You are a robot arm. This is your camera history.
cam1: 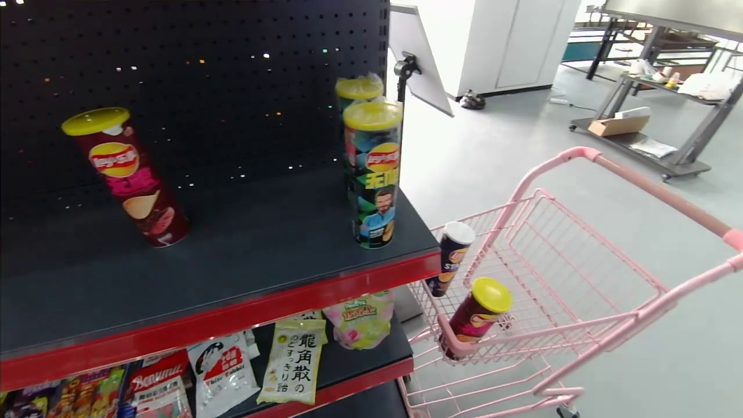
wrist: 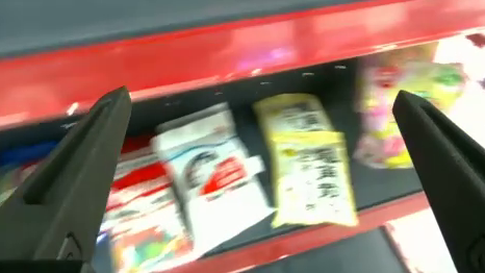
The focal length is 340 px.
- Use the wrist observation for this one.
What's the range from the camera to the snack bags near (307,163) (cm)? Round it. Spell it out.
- Sixty-one centimetres
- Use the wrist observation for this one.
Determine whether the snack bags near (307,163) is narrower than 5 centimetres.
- No
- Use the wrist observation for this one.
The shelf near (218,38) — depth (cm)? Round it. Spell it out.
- Twenty-three centimetres
